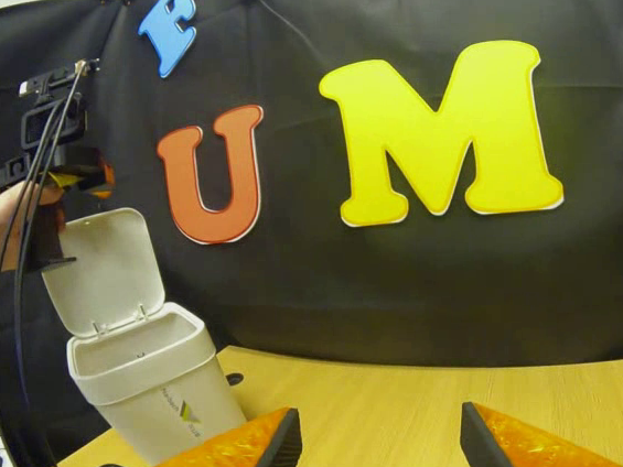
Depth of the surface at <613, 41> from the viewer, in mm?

310 mm

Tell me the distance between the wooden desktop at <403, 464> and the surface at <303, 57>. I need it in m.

0.783 m

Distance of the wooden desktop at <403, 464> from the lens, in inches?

16.0 in

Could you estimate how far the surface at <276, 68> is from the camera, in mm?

601 mm

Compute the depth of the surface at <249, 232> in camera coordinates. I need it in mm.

703 mm

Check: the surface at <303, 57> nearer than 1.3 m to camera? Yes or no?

Yes

